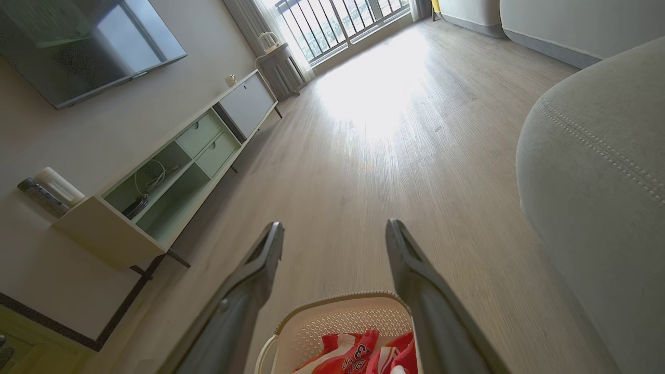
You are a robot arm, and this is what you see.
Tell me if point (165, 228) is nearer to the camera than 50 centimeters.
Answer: No
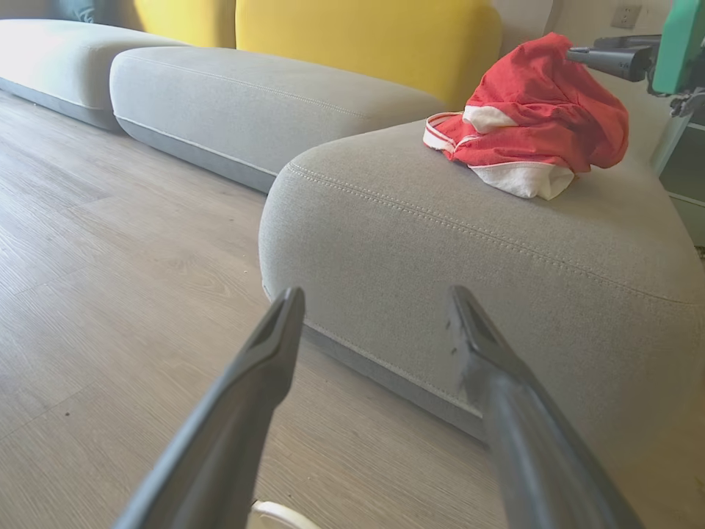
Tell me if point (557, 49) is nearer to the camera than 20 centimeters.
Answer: No
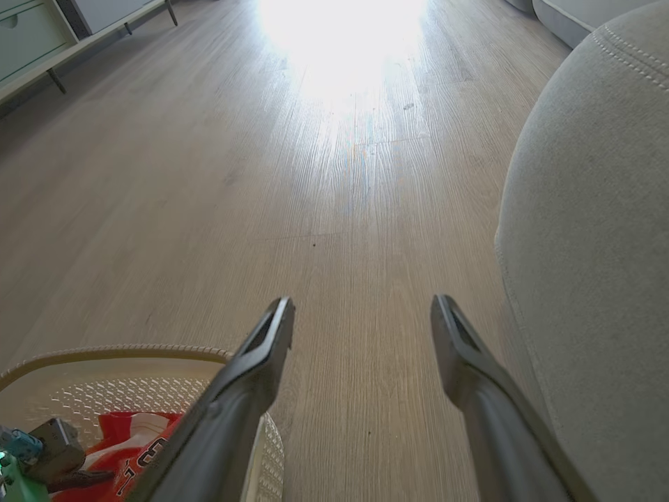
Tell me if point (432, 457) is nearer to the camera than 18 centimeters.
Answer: No
